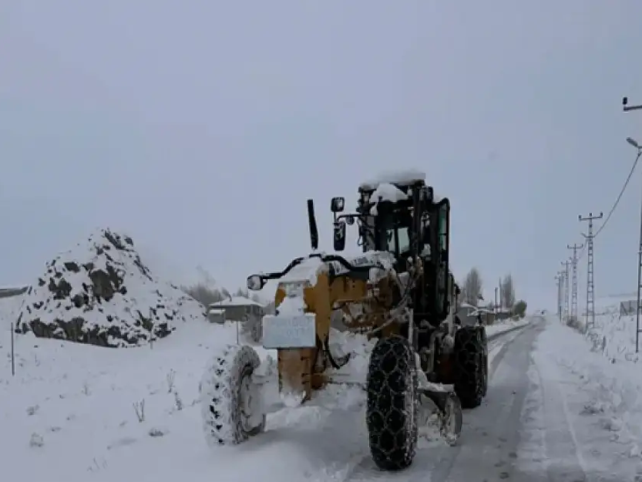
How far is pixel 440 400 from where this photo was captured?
5.99 meters

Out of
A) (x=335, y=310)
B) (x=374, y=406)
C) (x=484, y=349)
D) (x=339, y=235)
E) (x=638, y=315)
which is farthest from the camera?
(x=638, y=315)

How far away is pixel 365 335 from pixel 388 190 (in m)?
2.21

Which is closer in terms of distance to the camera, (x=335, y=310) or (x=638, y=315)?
(x=335, y=310)

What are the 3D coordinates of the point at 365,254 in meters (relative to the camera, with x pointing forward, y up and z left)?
(6.54, -0.15, -0.47)

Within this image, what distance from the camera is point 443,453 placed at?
6.02m

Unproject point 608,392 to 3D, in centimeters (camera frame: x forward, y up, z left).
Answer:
(919, -224, -427)

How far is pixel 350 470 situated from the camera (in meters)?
5.31

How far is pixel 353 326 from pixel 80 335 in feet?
51.0

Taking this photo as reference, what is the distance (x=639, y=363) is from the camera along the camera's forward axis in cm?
1244

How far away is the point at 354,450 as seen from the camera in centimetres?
590

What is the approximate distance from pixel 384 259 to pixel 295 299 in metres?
1.54

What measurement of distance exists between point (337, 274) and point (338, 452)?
5.45ft

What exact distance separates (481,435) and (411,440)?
2.11 metres

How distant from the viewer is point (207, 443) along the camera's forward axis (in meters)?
5.79

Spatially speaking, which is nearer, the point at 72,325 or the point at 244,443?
the point at 244,443

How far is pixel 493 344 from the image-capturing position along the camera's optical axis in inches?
925

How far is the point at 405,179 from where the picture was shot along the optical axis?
25.7 feet

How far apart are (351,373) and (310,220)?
1794mm

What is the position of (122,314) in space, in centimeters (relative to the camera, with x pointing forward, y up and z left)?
(2066, -242, 658)

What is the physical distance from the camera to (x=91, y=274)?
21011 millimetres

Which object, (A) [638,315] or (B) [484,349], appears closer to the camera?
(B) [484,349]

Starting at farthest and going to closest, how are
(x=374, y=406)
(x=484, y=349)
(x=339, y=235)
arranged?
(x=484, y=349)
(x=339, y=235)
(x=374, y=406)
